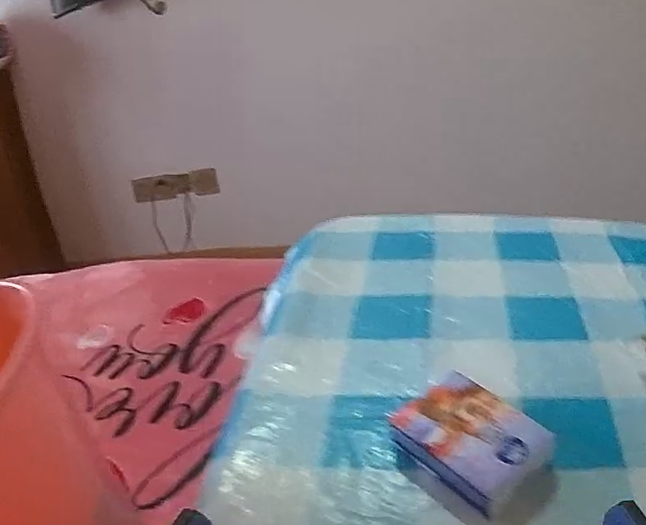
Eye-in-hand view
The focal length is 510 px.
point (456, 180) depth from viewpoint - 1471 mm
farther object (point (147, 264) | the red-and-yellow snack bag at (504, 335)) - No red-and-yellow snack bag in view
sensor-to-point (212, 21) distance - 1403 mm
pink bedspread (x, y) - (150, 361)
